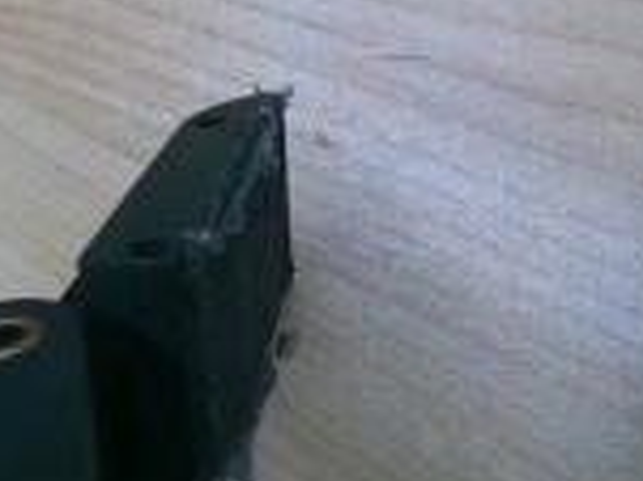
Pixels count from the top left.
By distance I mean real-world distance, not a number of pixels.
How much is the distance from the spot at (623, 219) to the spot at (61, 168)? Around 0.069 m, point to point.
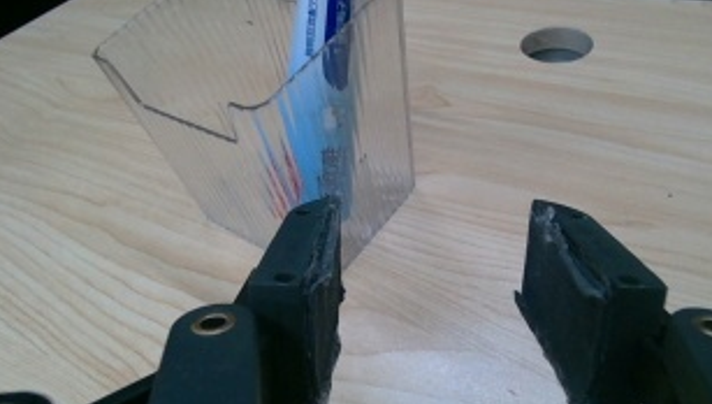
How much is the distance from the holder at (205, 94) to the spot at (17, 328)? Around 0.155 m, point to point.
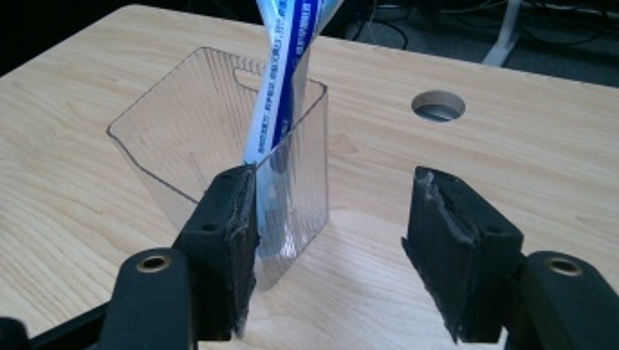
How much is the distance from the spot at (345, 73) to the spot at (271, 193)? Around 0.260 m, point to point.
